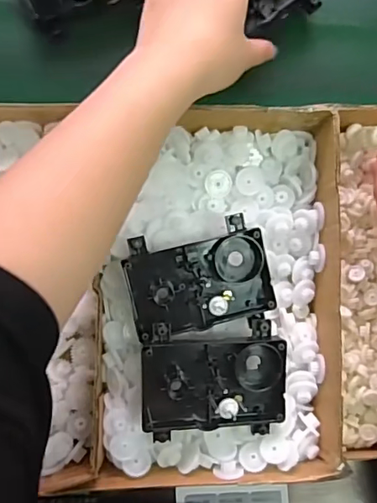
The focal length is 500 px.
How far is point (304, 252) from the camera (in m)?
0.344
